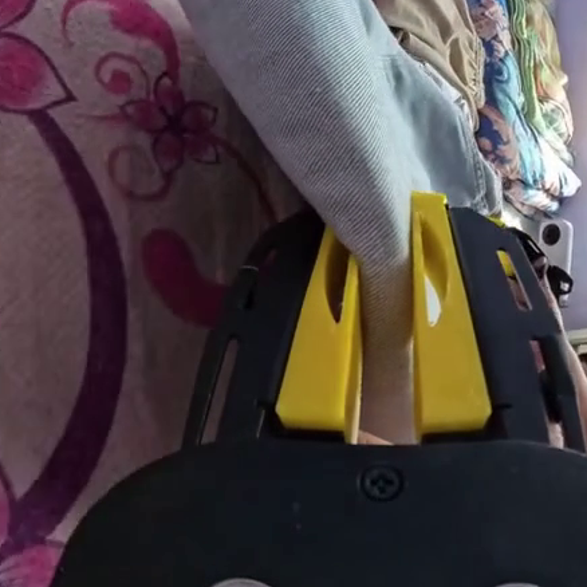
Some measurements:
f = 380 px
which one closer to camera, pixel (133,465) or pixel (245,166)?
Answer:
Pixel (133,465).
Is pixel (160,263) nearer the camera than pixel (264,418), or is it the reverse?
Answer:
Pixel (264,418).
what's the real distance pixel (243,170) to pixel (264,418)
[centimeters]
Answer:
21.7 centimetres.
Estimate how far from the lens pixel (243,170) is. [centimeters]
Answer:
25.9 centimetres.
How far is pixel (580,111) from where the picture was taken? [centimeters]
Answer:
107.0 centimetres.
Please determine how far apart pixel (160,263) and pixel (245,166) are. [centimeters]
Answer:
9.7 centimetres.
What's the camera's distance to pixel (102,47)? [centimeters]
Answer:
17.7 centimetres.
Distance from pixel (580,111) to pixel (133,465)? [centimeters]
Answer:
169.5 centimetres.
